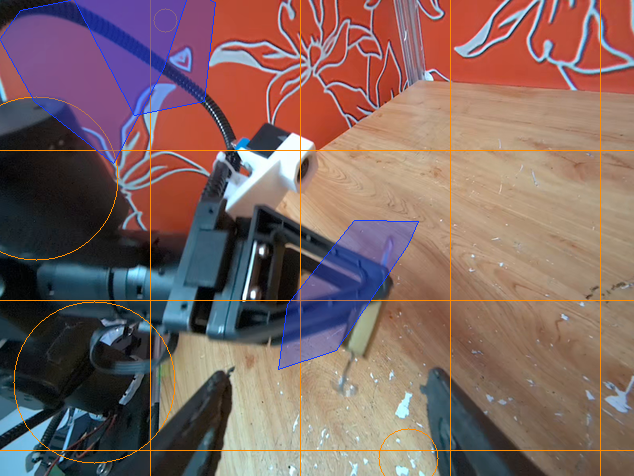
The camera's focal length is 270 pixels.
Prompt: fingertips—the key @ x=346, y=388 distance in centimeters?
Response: 17.8

